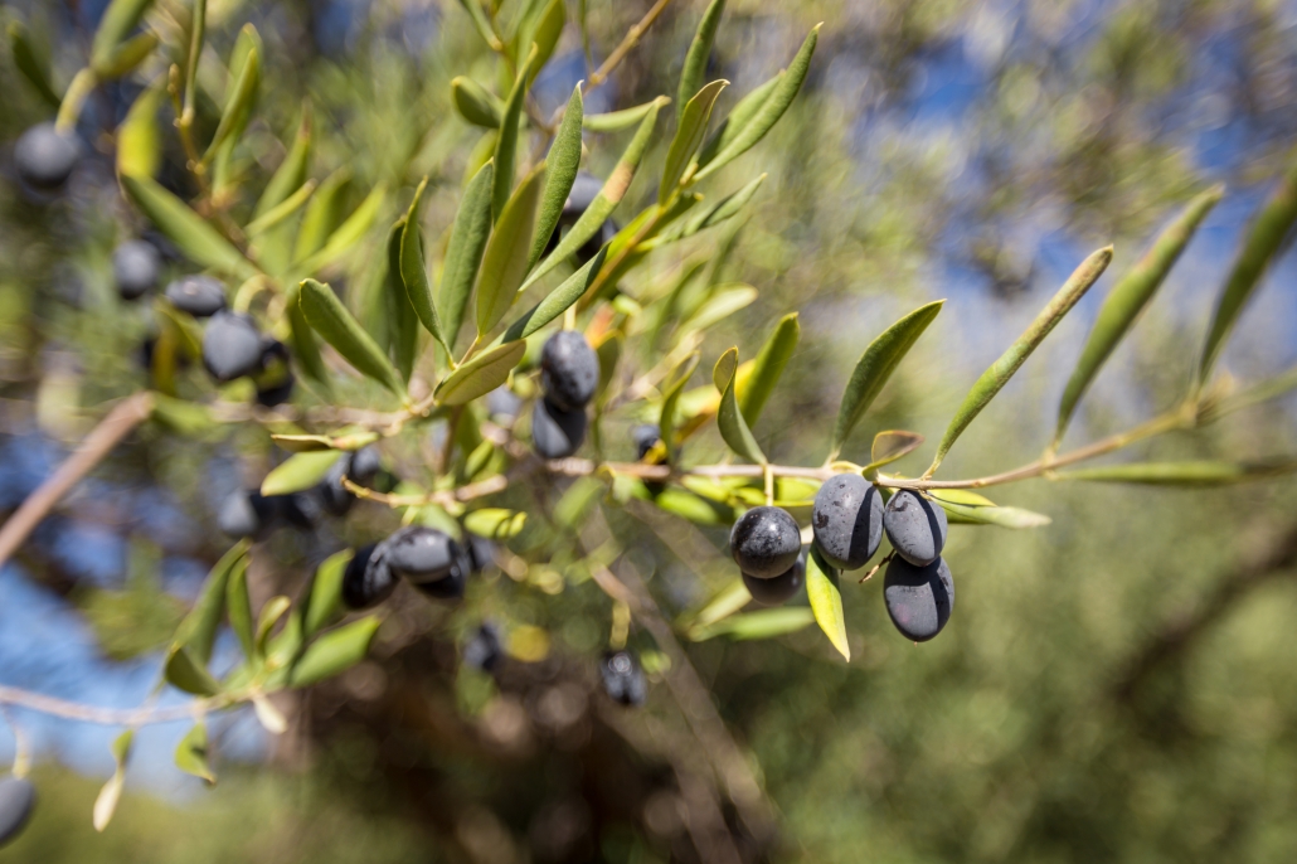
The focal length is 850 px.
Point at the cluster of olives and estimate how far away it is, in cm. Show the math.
Position in the image: (853, 549)
Opposite edges: (730, 530), (948, 567)
Size in the image = √((948 − 730)² + (567 − 530)²) = 221 px
True size ≈ 4.7 cm
Depth = focal length × true size ÷ size in the image = 850 × 4.7 ÷ 221 = 18.1 cm
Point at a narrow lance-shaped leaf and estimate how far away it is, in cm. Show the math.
Position in the image: (1132, 301)
Opposite edges: (1054, 443), (1218, 184)
Size in the image = √((1218 − 1054)² + (443 − 184)²) = 307 px
True size ≈ 5.8 cm
Depth = focal length × true size ÷ size in the image = 850 × 5.8 ÷ 307 = 16.1 cm
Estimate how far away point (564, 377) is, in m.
0.224
